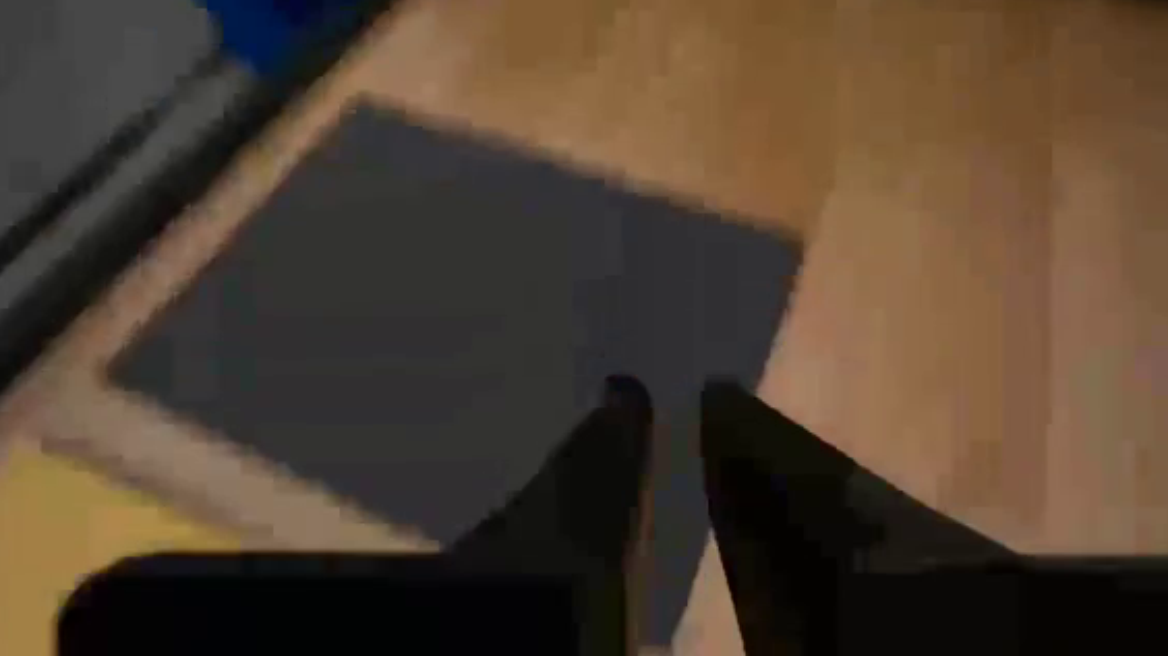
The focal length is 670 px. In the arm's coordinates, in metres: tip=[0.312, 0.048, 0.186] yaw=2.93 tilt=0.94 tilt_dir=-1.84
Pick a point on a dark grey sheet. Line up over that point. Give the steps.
Dark grey sheet: at (460, 305)
Spot straight below the gripper: (606, 606)
Error right in the picture ≈ -0.074 m
Error up in the picture ≈ 0.141 m
Picture right, in the arm's axes = (cos(yaw), sin(yaw)) = (cos(2.93), sin(2.93)) = (-0.978, 0.210)
Picture up, in the arm's axes = (-sin(yaw), cos(yaw)) = (-0.210, -0.978)
Move = error right × picture right + error up × picture up = -0.074 × (-0.978, 0.210) + 0.141 × (-0.210, -0.978) = (0.043, -0.153) m
Target = tip + move = (0.312, 0.048) + (0.043, -0.153) = (0.355, -0.105) m
Length of the move = √(0.043² + (-0.153)²) = 0.159 m
Already lined up (within 0.02 m)? 0.159 ≥ 0.02, so no
